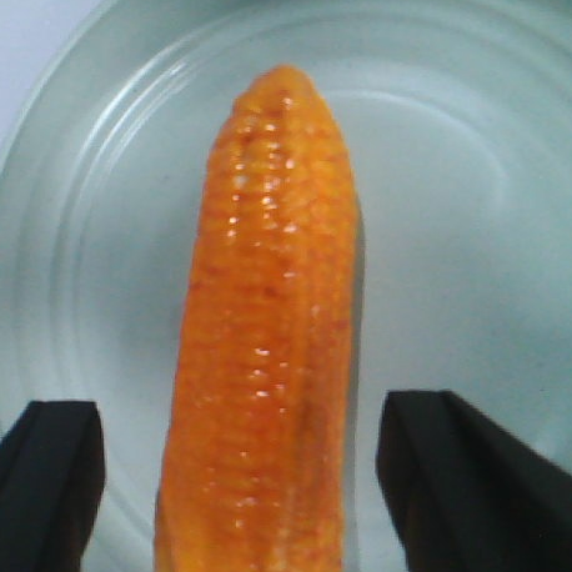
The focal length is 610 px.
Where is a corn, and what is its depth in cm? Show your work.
Location: (250, 516)
Opposite edges: (182, 325), (350, 333)
Size in pixels = √((350 − 182)² + (333 − 325)²) = 168 px
True size ≈ 3.9 cm
Depth = focal length × true size / size in pixels = 610 × 3.9 / 168 = 14.2 cm
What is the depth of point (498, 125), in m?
0.155
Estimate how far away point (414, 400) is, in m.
0.114
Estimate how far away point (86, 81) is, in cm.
17.6
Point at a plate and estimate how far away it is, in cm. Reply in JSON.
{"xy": [481, 104], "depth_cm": 15.6}
